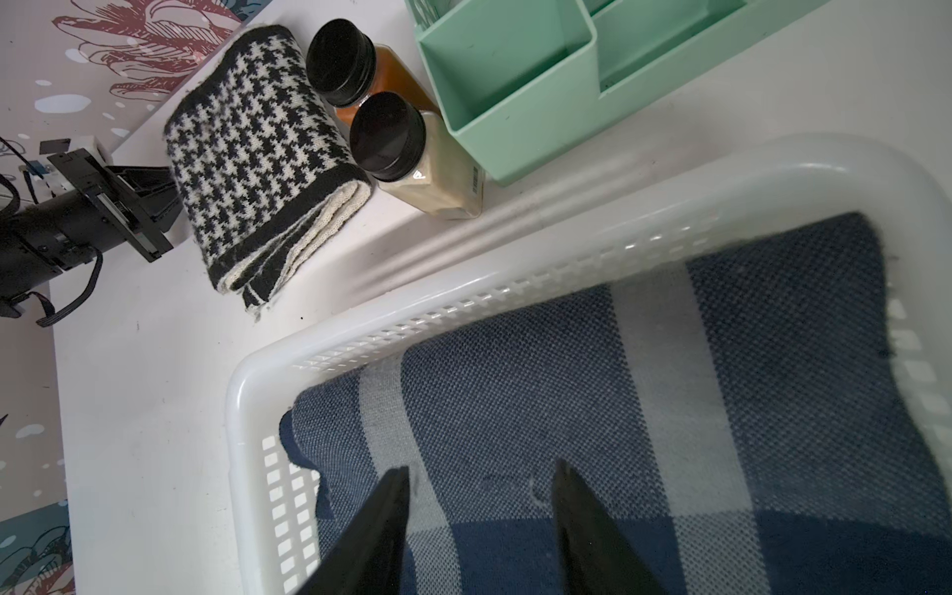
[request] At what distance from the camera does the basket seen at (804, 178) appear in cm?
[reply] 11.8
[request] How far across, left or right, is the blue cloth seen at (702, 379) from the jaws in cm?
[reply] 8.9 right
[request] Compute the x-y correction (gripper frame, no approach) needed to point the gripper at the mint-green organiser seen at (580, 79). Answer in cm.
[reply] 5.5 right, 10.5 up
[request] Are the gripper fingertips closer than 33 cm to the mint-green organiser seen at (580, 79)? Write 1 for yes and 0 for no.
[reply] 1
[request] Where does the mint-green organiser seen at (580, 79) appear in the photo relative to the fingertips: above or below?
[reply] above
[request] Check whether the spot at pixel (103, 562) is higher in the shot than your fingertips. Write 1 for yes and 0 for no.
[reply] 0
